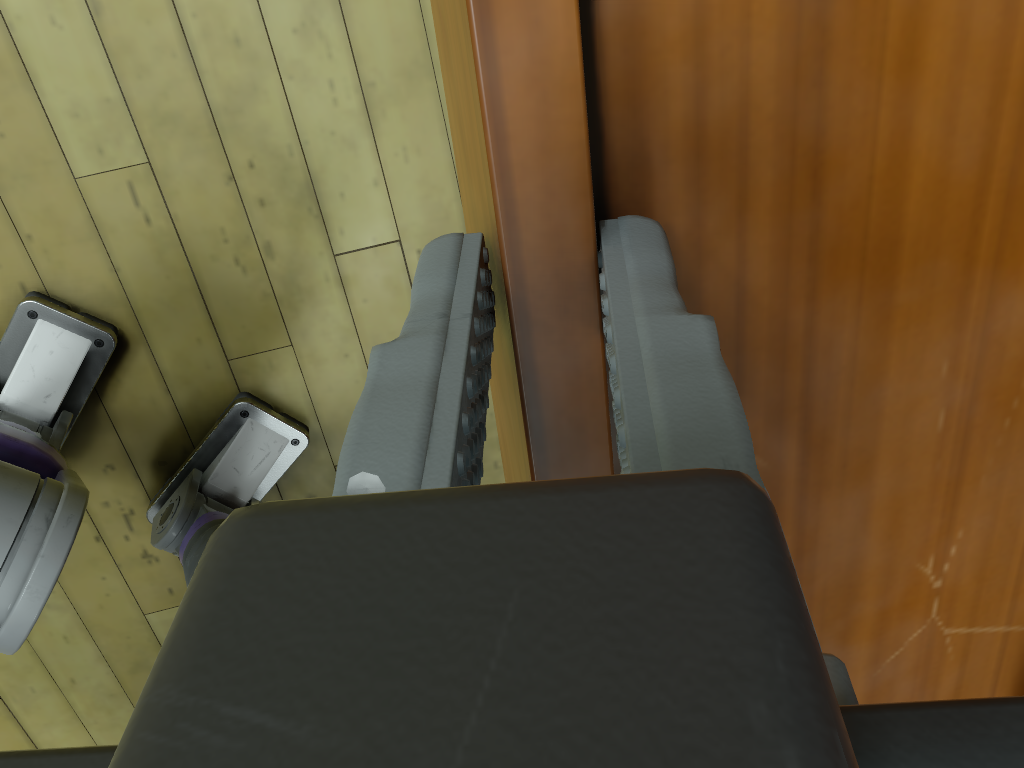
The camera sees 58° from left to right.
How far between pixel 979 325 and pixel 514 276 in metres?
0.107

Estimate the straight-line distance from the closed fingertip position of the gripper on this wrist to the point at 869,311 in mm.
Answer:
70

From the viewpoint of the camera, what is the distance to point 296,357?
90.5 cm

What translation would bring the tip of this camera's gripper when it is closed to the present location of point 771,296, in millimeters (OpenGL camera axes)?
(45, -4, -14)

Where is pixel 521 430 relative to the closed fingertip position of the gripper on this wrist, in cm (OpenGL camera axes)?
(-0.4, -3.0, -0.7)

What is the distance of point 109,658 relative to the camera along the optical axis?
1057 mm

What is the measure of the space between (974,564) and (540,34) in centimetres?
17.9

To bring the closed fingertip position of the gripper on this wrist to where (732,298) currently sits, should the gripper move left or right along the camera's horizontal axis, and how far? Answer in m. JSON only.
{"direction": "right", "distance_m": 0.037}

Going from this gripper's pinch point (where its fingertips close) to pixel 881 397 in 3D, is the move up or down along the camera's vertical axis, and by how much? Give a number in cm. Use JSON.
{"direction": "down", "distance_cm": 2.4}

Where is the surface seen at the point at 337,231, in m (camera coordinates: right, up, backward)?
(-0.159, 0.139, -0.847)

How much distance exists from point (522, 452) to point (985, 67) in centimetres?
10.9

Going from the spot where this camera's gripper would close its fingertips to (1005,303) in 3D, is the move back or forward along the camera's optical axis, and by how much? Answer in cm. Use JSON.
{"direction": "forward", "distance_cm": 2.6}

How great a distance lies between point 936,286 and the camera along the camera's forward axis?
18.8 centimetres

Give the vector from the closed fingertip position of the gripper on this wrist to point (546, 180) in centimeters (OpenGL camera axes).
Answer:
(-0.1, 1.1, 2.3)

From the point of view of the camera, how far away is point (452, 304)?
0.141 metres

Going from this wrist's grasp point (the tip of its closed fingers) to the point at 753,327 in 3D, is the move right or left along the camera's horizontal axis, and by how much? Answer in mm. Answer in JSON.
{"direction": "right", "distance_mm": 42}

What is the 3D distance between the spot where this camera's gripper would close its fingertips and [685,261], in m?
0.027

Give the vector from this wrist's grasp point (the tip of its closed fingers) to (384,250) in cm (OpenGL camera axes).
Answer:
(-12.5, 10.3, -69.8)

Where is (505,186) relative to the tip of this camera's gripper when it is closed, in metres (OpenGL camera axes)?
(-0.007, 0.010, 0.024)

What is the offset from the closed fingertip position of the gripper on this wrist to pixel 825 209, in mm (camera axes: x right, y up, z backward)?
(53, 12, -7)
